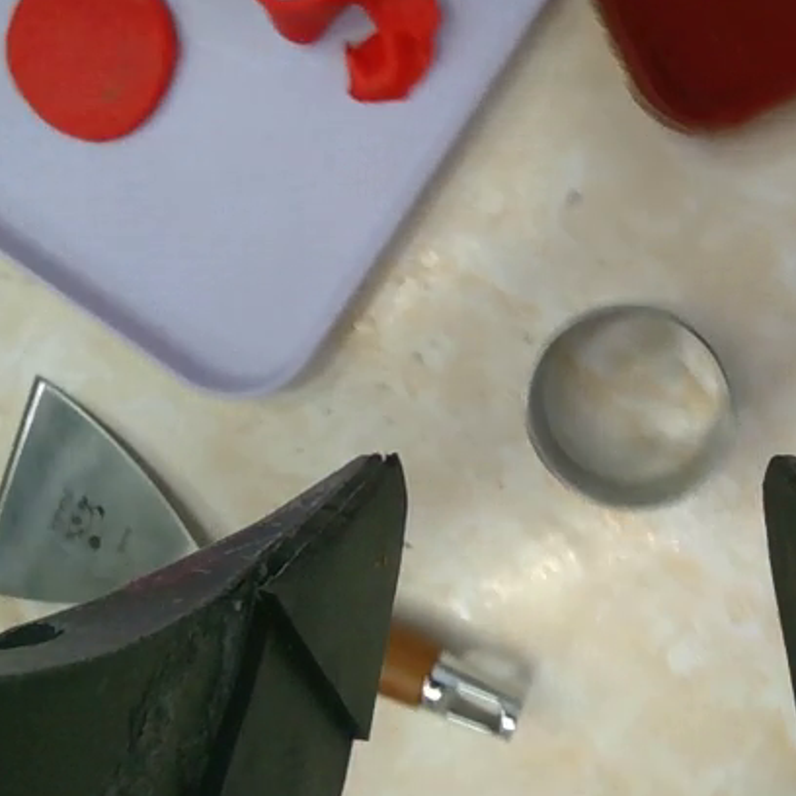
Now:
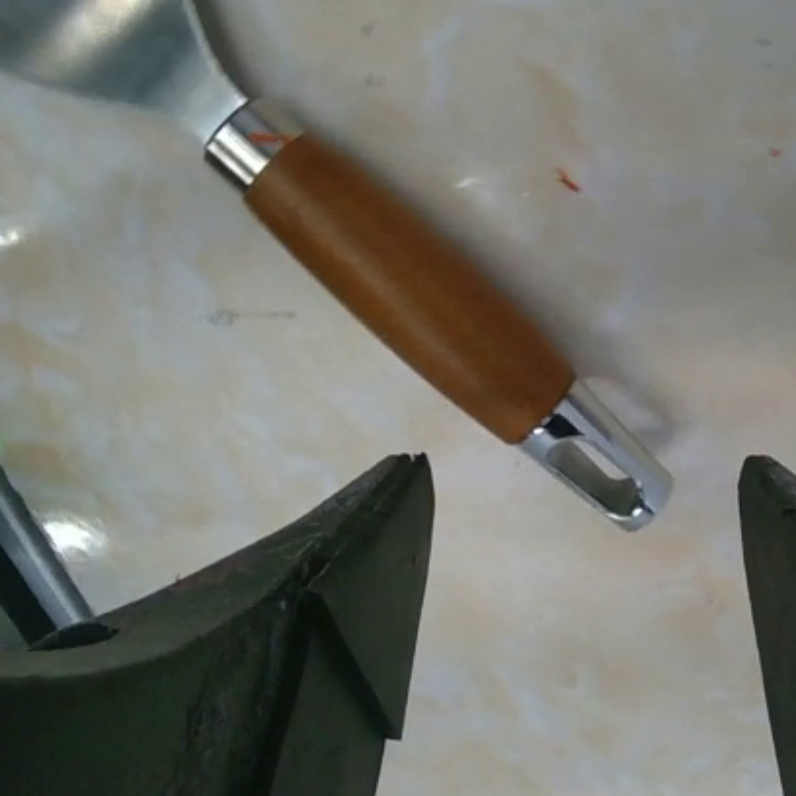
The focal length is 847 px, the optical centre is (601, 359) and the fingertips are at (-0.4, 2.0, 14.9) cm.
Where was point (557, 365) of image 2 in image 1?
[426, 648]
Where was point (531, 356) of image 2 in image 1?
[407, 647]
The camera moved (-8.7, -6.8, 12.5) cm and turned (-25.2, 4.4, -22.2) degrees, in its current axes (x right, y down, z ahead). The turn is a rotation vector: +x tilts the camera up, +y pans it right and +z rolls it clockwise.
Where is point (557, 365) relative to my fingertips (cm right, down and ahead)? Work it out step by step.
Same point in image 1: (426, 648)
Lens distortion: small
Corrected for the turn = (426, 648) rotated by (25.2, -4.4, 22.2) degrees = (340, 177)
Parallax in x = 340 - 557 = -217 px
Pixels from centre = 340 - 601 = -261 px
Depth = (focal length × move right - pixels from centre × move ahead) / parallax = (847 × (-8.7) - (-261) × 12.5) / (-217) = (-7368.9 - (-3262.5)) / (-217) = -4106.4 / (-217) = 18.9 cm
Right of the camera = (x - centre x) × depth / focal length = (557 - 601) × 18.9 / 847 = -1.0 cm
Down from the camera = (y - centre y) × depth / focal length = (365 - 359) × 18.9 / 847 = 0.1 cm
From the fingertips = (right, down, depth) - fingertips = (-1.0, 0.1, 18.9) - (-0.4, 2.0, 14.9) = (-0.6, -1.9, 4.0) cm
Between the fingers? no
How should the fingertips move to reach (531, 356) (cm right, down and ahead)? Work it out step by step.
Same point in image 1: (407, 647)
Lens distortion: small
Corrected for the turn = (407, 647) rotated by (25.2, -4.4, 22.2) degrees = (322, 169)
Parallax in x = 322 - 531 = -209 px
Pixels from centre = 322 - 601 = -279 px
Depth = (focal length × move right - pixels from centre × move ahead) / parallax = (847 × (-8.7) - (-279) × 12.5) / (-209) = (-7368.9 - (-3487.5)) / (-209) = -3881.4 / (-209) = 18.6 cm
Right of the camera = (x - centre x) × depth / focal length = (531 - 601) × 18.6 / 847 = -1.5 cm
Down from the camera = (y - centre y) × depth / focal length = (356 - 359) × 18.6 / 847 = -0.1 cm
From the fingertips = (right, down, depth) - fingertips = (-1.5, -0.1, 18.6) - (-0.4, 2.0, 14.9) = (-1.1, -2.1, 3.7) cm
Between the fingers? no
